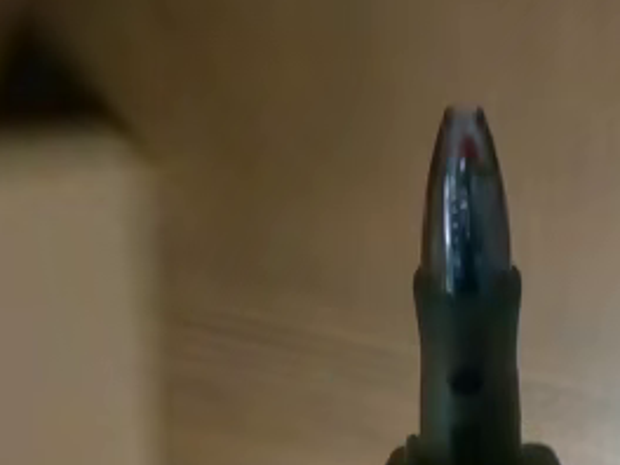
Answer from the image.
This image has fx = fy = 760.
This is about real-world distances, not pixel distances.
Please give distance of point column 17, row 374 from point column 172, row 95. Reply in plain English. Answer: The real-world distance between point column 17, row 374 and point column 172, row 95 is approximately 112 mm.
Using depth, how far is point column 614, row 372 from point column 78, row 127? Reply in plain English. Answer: Point column 614, row 372 and point column 78, row 127 sit about 191 mm from each other.
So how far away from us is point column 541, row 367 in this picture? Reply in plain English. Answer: Looking through the camera, point column 541, row 367 is about 241 mm away.
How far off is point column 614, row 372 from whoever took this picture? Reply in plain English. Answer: The image puts point column 614, row 372 at a depth of 234 mm.
